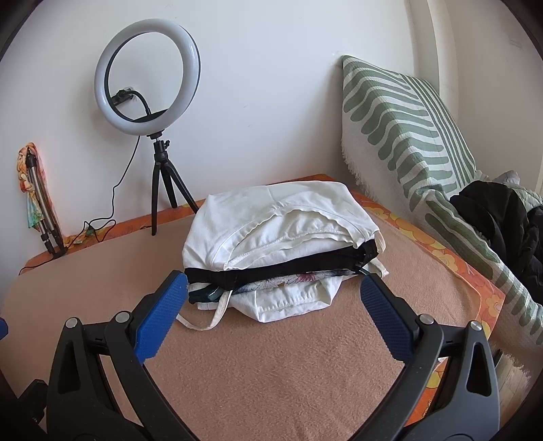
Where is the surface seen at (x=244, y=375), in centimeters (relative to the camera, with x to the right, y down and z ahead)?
(-3.1, 17.4, 17.6)

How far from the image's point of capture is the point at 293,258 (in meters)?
0.245

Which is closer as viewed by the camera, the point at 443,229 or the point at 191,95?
the point at 191,95

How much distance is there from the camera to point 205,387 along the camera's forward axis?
15.9 centimetres

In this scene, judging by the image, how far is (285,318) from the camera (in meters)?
0.235

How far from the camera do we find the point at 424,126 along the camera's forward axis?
50.8 centimetres

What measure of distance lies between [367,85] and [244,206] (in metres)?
0.515

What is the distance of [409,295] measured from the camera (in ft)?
0.793

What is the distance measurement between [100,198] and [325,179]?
0.687m

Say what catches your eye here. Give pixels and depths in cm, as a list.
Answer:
- black tripod [160, 163]: 39.9 cm
- green striped pillow [407, 136]: 44.3 cm

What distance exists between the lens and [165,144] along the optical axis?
40.4 cm

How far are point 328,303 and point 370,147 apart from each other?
475 mm

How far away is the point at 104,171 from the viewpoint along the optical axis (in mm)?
416

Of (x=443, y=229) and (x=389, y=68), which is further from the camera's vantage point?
(x=389, y=68)

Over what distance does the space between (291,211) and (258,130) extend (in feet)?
1.171

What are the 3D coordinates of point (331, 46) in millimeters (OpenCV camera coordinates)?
(186, -537, 491)

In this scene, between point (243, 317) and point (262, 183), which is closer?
point (243, 317)

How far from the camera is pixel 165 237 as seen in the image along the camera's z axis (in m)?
0.413
